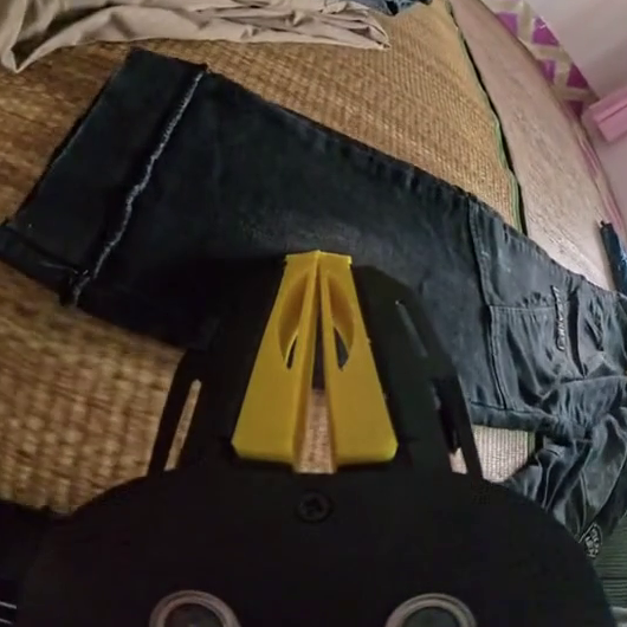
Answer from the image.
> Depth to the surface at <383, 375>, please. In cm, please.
8.1cm
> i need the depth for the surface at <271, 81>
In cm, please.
25.3cm
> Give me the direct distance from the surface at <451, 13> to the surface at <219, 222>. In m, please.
1.142m
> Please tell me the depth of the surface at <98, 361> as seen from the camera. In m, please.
0.159m
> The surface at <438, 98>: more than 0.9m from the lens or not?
no
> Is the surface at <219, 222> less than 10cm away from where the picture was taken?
no
